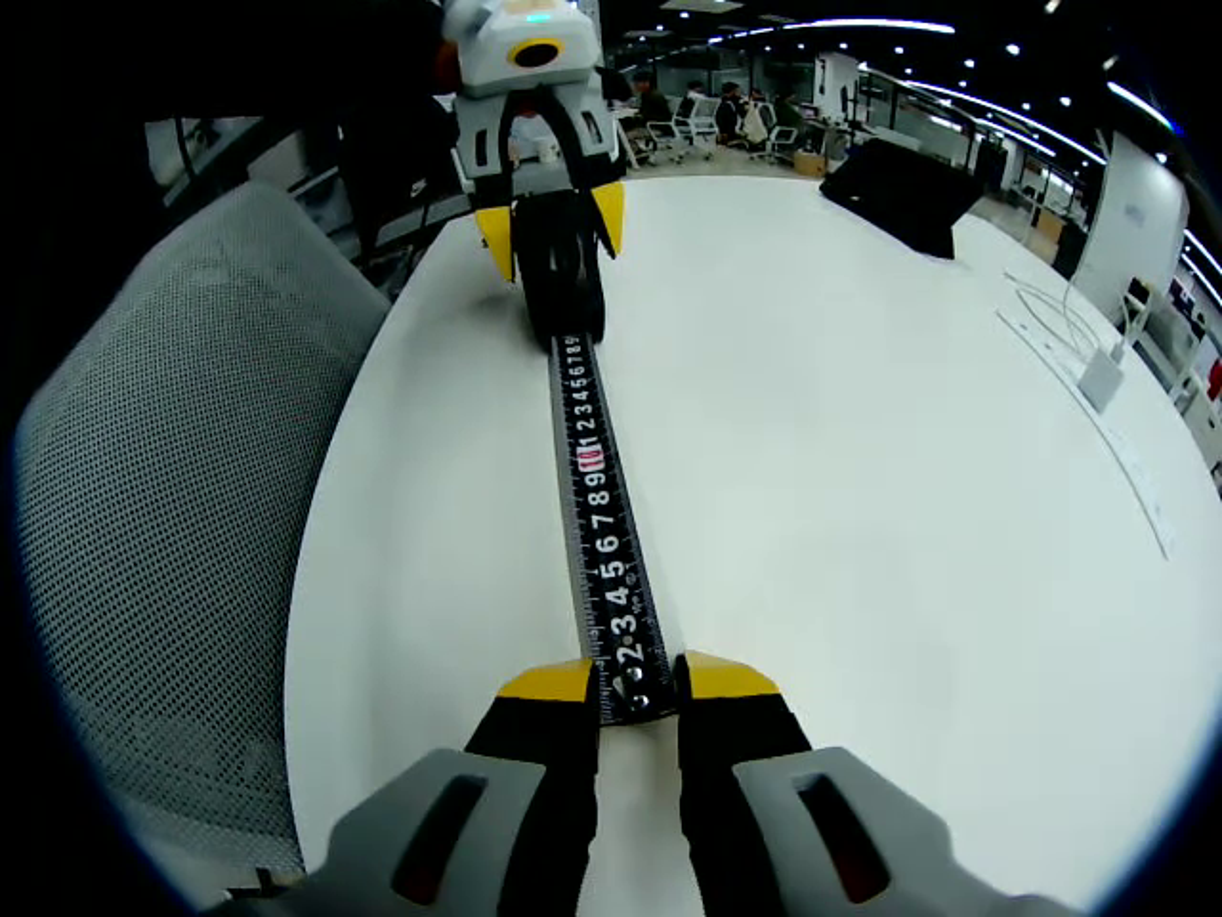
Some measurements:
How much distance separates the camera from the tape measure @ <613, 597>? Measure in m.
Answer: 0.132
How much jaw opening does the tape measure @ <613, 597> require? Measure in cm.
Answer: 2.5
